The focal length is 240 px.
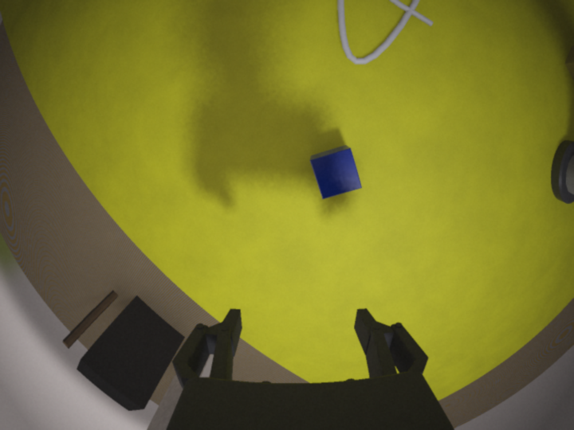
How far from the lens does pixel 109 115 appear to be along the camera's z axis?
23.5cm

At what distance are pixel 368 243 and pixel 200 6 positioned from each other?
32.1 centimetres

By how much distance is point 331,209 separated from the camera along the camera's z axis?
246 mm

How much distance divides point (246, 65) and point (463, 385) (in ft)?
2.304

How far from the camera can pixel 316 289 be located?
0.283 meters

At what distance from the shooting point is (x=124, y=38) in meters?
0.197

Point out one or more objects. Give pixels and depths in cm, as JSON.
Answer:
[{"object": "block", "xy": [336, 171], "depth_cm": 19.6}]

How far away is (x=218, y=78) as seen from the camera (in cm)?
21.1

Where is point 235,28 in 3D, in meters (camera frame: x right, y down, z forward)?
(-0.051, -0.187, 0.189)

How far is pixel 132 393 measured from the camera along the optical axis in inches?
40.50

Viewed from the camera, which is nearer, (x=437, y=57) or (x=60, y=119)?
(x=437, y=57)

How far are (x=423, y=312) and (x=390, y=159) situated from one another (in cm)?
21.6

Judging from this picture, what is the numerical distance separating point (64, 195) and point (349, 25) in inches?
86.08

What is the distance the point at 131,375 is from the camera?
1.115m

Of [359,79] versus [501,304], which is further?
[501,304]

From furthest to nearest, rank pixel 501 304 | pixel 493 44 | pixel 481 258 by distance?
pixel 501 304, pixel 481 258, pixel 493 44

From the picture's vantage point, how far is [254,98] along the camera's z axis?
215 millimetres

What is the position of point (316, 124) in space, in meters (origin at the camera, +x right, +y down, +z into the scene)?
(0.027, -0.085, 0.218)
